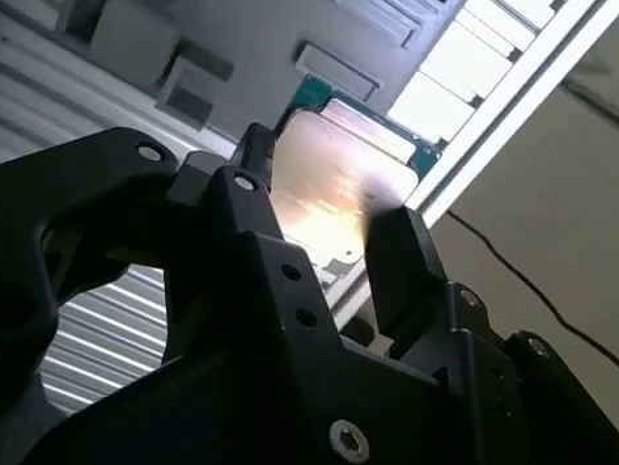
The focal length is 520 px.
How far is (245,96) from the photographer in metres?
0.358

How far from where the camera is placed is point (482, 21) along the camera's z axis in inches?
13.22

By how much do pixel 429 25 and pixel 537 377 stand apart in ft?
0.919

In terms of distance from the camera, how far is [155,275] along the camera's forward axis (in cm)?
45.6

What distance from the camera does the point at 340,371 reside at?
0.072 metres

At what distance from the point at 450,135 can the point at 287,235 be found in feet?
0.860

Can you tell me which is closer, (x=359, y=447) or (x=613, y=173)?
(x=359, y=447)

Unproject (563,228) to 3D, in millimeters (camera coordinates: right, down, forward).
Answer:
(688, -11, 1387)

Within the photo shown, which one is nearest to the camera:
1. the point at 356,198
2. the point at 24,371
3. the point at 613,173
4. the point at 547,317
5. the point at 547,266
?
the point at 24,371

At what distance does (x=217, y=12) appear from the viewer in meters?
0.327

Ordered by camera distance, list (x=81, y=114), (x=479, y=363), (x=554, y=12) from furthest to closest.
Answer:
(x=81, y=114) → (x=554, y=12) → (x=479, y=363)

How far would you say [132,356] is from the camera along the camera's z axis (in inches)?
20.17

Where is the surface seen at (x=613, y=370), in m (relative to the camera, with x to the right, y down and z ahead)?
(1.004, 0.454, 1.706)

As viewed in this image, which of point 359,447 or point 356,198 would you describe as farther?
point 356,198

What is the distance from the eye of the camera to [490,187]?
4.334 feet

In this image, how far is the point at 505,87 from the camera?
360 millimetres

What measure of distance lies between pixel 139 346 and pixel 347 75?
32.9 centimetres

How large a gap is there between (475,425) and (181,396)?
0.138 ft

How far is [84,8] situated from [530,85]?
300mm

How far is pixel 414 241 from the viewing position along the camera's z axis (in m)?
0.139

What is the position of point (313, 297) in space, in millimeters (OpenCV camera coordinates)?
(1, 10, 83)

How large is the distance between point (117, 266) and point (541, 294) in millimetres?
1579

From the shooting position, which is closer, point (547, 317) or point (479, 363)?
point (479, 363)
